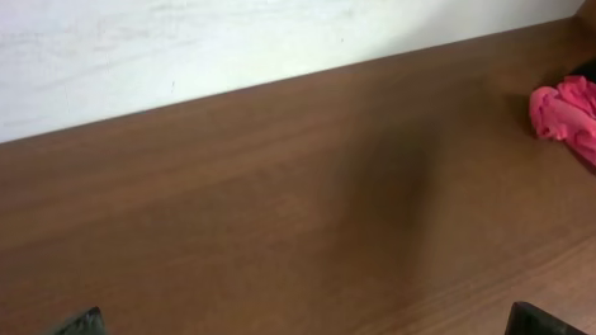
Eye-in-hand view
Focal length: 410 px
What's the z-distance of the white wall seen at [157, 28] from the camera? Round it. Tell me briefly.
Somewhere near 49 centimeters.
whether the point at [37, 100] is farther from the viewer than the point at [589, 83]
Nope
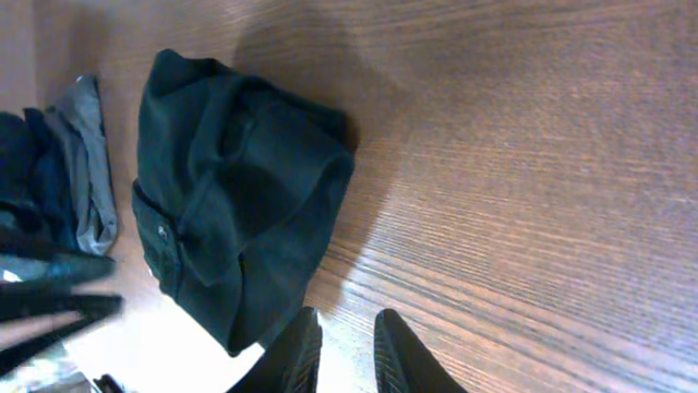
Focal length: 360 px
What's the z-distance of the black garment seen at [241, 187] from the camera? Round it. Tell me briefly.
Somewhere near 24 centimeters.
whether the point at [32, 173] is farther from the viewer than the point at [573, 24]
Yep
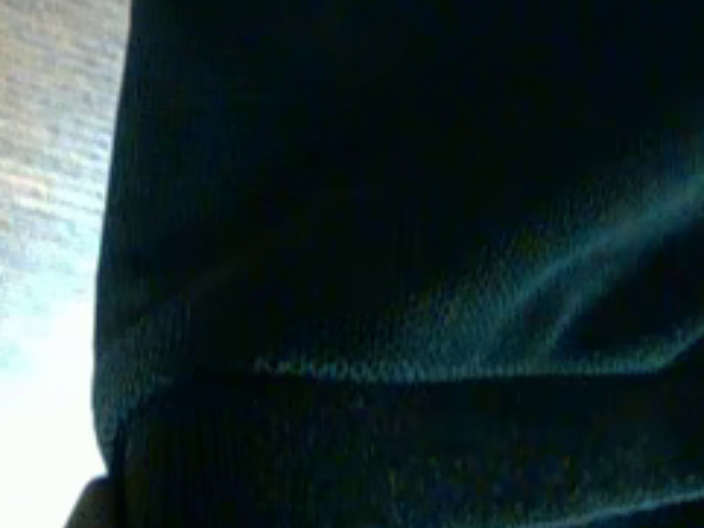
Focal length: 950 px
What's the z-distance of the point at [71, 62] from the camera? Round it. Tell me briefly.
Somewhere near 15 centimeters.
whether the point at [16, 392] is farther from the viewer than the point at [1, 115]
Yep
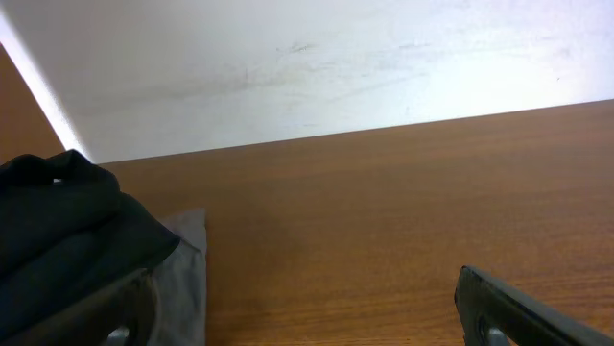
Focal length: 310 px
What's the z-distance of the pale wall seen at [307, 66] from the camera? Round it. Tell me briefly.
Somewhere near 56 centimeters.
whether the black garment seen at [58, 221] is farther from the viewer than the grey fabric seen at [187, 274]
Nope
